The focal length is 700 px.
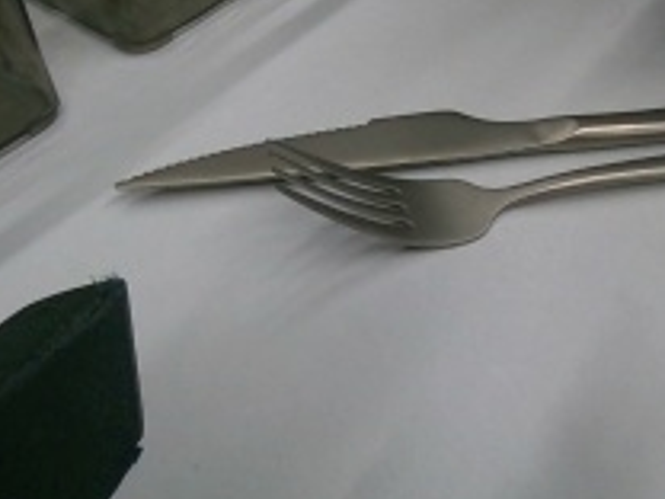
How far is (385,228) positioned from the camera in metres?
0.178

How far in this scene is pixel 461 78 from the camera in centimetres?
22.3

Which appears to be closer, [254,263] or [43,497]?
[43,497]

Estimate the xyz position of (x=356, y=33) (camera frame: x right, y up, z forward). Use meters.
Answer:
(0.009, 0.074, 0.238)

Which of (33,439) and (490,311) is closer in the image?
(33,439)

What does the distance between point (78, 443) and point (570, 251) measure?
0.449ft

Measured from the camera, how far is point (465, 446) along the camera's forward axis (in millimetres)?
146

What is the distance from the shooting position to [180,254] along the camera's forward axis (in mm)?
180

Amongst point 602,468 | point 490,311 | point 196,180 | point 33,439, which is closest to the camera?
point 33,439

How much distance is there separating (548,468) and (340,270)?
0.068 metres

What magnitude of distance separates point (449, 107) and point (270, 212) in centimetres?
6.8

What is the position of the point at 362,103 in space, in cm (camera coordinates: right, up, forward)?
(1.0, 4.5, 21.6)

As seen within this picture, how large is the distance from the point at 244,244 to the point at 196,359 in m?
0.034

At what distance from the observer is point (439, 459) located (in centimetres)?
14.5

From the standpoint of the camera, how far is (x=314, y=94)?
218mm

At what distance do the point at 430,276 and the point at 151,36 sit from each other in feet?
0.398

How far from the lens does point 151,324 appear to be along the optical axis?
16.7cm

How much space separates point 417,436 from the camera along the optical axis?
14.8 centimetres

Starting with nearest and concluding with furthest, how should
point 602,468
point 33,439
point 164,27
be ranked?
point 33,439 → point 602,468 → point 164,27

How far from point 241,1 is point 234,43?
2.4 centimetres

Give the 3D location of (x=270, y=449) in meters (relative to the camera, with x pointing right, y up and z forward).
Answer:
(-0.013, -0.042, 0.147)

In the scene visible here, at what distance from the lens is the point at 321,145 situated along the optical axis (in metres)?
0.199

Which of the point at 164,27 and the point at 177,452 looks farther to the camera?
the point at 164,27
